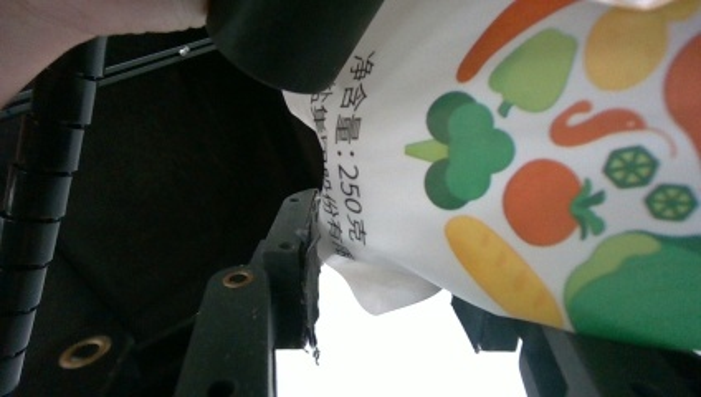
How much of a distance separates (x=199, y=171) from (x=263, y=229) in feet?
0.966

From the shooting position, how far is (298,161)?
1.380m

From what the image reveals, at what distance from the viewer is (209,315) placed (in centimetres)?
6.5

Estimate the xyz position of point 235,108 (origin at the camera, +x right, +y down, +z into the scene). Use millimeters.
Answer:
(-377, -296, 1184)

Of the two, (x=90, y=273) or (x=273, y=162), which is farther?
(x=273, y=162)

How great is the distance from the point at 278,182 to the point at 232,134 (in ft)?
0.796

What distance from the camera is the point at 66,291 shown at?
889 mm

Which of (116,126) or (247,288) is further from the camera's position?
(116,126)

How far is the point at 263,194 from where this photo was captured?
4.151ft

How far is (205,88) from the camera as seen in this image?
110.1cm

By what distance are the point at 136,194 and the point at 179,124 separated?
232mm

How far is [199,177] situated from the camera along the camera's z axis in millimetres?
1100

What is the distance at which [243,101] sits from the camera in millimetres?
1207

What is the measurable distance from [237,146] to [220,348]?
1201 mm

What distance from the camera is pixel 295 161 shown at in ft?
4.497

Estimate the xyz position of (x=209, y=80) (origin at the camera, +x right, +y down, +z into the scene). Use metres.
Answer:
(-0.434, -0.364, 1.106)

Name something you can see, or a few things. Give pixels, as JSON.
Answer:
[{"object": "white packet", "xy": [528, 141]}]

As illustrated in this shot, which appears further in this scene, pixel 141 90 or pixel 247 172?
pixel 247 172
